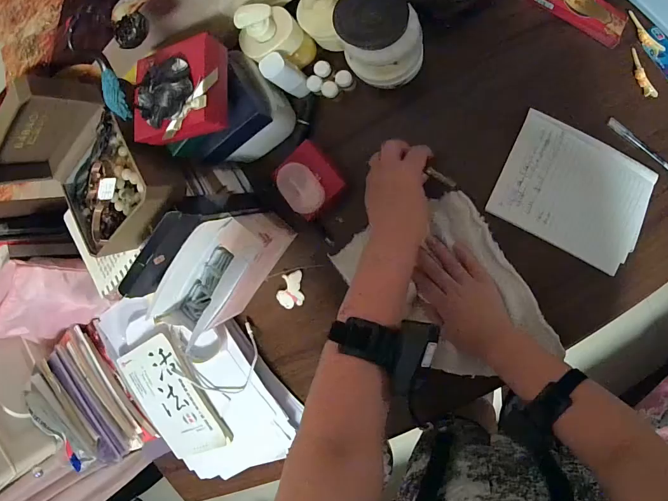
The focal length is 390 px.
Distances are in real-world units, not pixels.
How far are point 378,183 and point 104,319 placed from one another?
0.524 meters

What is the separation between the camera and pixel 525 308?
0.450 metres

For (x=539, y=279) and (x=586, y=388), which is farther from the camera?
(x=539, y=279)

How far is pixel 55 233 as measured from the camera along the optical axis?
0.544 m

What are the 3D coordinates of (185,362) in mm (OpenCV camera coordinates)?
(-233, 168, 557)

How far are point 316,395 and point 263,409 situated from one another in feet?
0.796

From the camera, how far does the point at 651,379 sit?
3.365ft

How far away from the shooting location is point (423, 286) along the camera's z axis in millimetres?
470

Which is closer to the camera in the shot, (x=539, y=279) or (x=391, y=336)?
(x=391, y=336)

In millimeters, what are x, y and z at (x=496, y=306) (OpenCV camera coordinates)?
(194, 67, 438)

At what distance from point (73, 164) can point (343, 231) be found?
1.174 feet

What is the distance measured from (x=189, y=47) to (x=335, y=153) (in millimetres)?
243

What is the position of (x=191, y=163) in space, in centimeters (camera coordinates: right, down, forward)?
(-17.3, -10.3, 43.9)

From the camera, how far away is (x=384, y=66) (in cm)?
39.4

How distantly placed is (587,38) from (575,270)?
1.043 ft

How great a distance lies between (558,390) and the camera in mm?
349

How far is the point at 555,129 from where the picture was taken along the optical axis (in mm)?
411

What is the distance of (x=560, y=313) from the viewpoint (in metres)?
0.447

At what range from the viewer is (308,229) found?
20.76 inches

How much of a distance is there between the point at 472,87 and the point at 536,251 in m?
0.226
